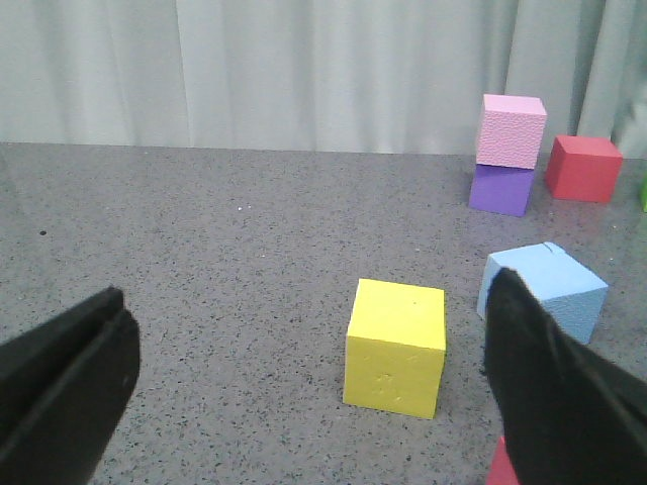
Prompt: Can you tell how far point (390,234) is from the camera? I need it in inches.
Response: around 20.7 in

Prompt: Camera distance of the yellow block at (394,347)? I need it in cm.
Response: around 30.1 cm

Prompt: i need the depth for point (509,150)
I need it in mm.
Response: around 525 mm

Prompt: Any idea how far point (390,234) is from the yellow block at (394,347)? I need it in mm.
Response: around 235 mm

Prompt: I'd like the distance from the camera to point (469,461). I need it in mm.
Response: around 300 mm

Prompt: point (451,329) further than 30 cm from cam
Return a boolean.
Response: true

